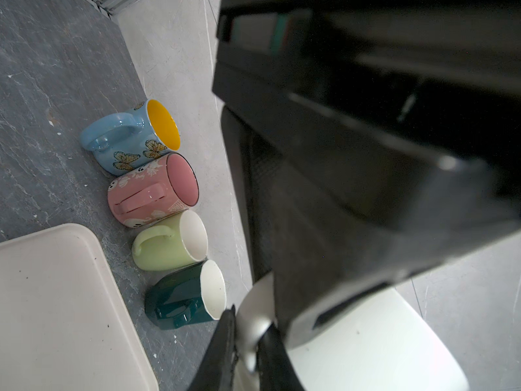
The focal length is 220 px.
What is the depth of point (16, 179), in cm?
24.2
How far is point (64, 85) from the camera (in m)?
0.34
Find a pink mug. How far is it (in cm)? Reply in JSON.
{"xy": [156, 191], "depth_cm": 30.9}
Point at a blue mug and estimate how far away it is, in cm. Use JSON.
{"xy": [132, 136], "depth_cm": 32.1}
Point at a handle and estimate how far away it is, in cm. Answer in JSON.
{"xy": [99, 135], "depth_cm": 28.6}
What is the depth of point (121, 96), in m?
0.46
